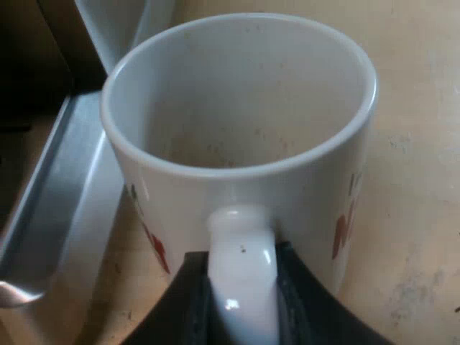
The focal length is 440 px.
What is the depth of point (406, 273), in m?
0.215
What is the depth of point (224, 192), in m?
0.111
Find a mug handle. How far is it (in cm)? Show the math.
Pixel: (241, 262)
Endpoints: (208, 276), (277, 273)
Apparent span = √((277 − 208)² + (276 − 273)²) = 69 px
Actual span ≈ 1.5 cm
Distance = focal length × actual span / apparent span = 440 × 1.5 / 69 = 9.6 cm
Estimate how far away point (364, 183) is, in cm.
24.9
